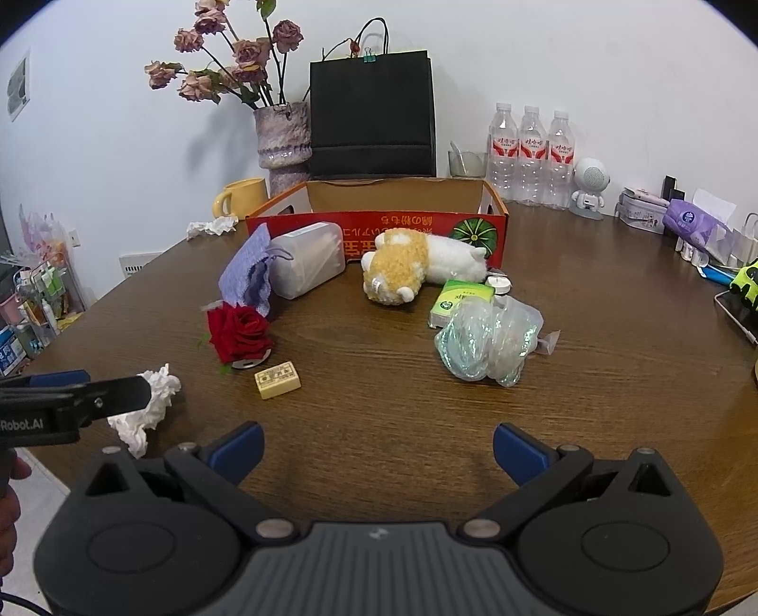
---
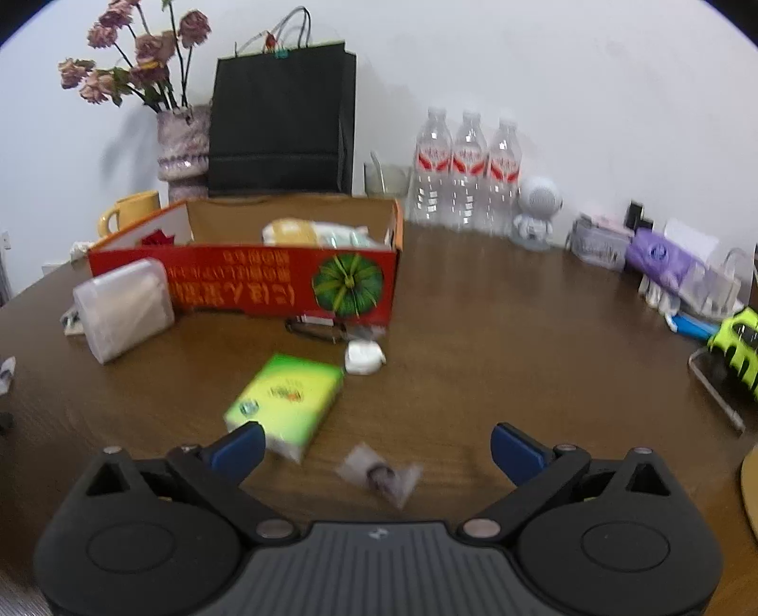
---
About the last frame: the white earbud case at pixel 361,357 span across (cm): 2.9
